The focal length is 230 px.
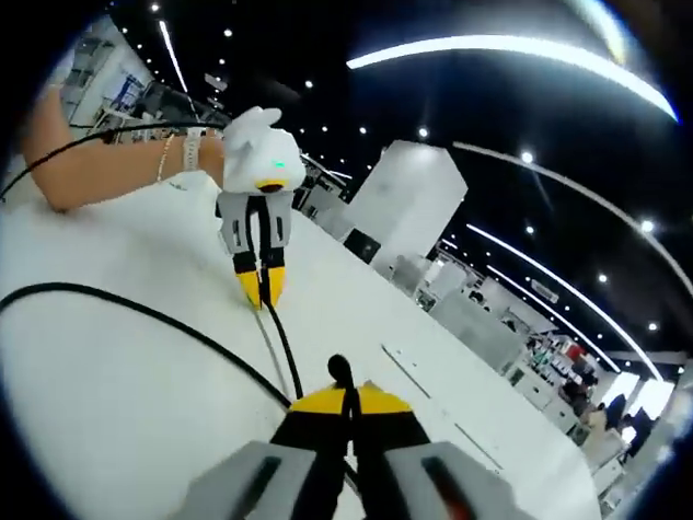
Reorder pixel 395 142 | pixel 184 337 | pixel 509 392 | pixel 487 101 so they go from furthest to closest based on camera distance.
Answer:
pixel 395 142 → pixel 487 101 → pixel 509 392 → pixel 184 337

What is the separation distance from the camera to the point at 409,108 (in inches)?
111.06

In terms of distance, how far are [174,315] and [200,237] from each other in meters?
0.212

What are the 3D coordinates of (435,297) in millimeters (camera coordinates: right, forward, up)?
(931, 2272, -383)

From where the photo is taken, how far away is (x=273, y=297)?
0.815ft

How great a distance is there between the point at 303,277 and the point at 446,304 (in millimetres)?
816

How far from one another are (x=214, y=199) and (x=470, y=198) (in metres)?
4.795

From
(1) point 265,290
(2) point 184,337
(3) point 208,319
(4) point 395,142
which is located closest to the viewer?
(2) point 184,337

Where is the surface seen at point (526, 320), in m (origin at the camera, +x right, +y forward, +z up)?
(4.353, 4.189, -1.370)

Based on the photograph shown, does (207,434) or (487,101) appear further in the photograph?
(487,101)

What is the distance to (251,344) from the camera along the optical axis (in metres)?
0.189

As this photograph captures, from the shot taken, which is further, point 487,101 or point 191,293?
point 487,101

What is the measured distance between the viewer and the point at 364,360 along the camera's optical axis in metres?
0.281

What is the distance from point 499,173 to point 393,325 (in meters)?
3.604

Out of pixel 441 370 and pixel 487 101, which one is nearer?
pixel 441 370

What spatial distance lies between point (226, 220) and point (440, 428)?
13.43 inches

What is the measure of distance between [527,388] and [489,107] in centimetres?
292.2

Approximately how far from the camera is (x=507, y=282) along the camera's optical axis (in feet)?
15.547

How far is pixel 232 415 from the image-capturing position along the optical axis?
0.110 metres

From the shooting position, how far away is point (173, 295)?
0.172 metres

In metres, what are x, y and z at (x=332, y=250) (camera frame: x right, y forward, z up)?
(-0.064, 1.033, 0.044)

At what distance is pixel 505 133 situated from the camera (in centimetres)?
200.1

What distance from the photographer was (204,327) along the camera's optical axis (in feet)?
0.547
